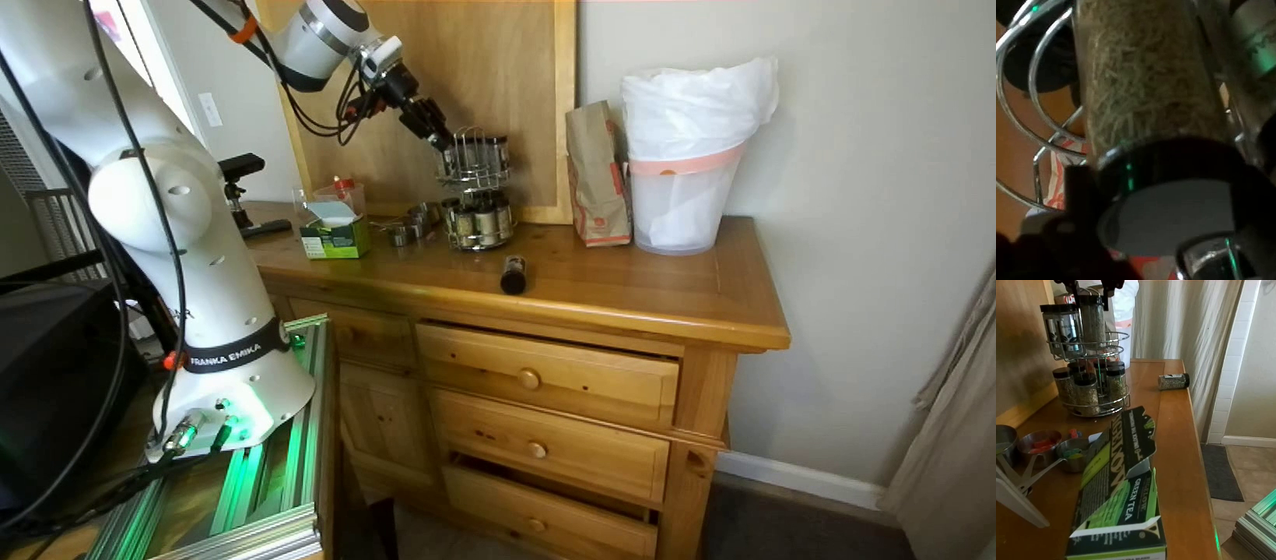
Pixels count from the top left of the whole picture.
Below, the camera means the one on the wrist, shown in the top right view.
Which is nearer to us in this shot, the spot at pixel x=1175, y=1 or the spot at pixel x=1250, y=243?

spot at pixel x=1250, y=243

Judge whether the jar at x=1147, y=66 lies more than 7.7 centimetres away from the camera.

Yes

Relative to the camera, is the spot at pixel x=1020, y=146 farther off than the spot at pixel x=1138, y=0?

Yes

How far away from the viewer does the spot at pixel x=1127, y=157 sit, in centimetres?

14.7

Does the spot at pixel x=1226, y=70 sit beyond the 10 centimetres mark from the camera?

Yes

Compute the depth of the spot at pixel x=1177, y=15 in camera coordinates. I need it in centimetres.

18.4

